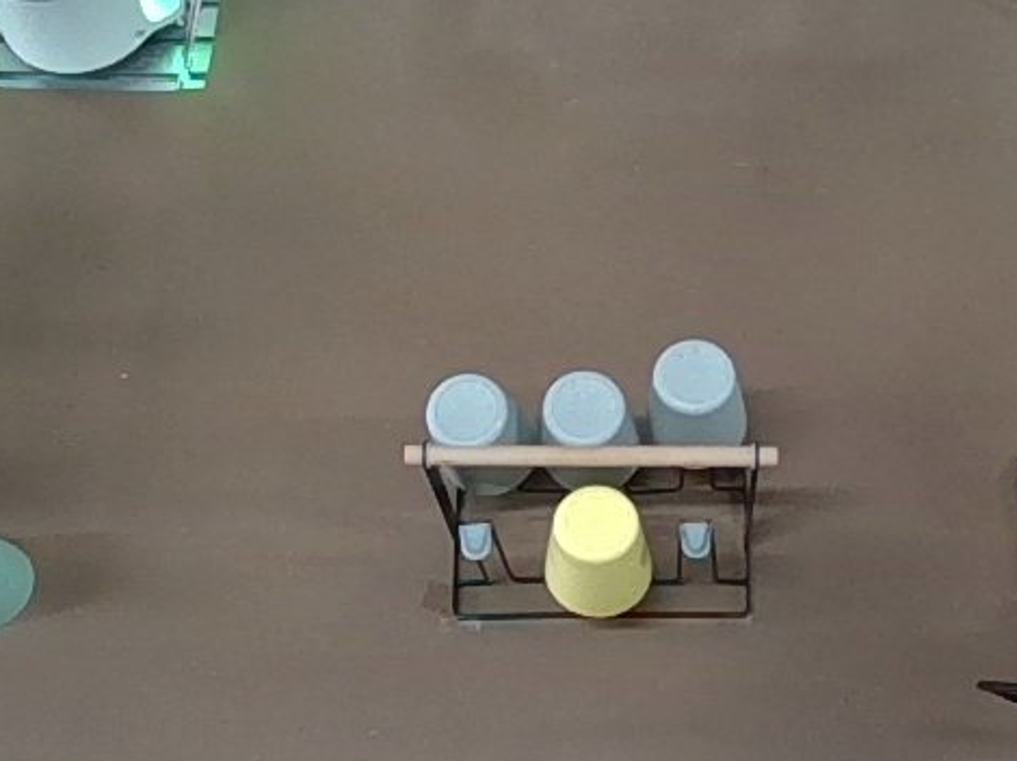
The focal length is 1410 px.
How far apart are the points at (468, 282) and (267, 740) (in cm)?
42.2
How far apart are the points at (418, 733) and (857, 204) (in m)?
0.589
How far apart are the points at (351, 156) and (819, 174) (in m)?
0.412
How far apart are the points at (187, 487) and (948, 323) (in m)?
0.645
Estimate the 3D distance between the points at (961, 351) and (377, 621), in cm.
53.1
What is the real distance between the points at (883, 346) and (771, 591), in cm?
23.8
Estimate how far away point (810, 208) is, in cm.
122.8
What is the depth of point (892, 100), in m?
1.260
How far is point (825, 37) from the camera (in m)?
1.268
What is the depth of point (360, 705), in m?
1.084
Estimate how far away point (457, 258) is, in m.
1.211
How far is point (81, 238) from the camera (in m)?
1.220
